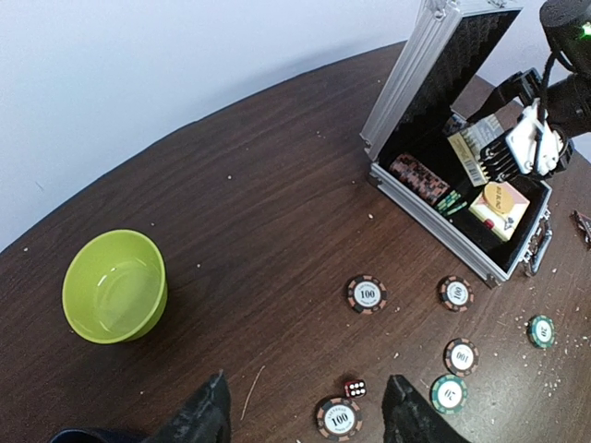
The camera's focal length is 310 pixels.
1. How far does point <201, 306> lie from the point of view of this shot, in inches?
roughly 11.5 inches
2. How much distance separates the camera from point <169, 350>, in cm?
roughly 26.6 centimeters
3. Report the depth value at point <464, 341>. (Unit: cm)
roughly 27.8 centimeters
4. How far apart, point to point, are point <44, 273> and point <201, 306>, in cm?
roughly 22.4 centimeters
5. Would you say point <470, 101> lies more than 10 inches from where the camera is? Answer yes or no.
yes
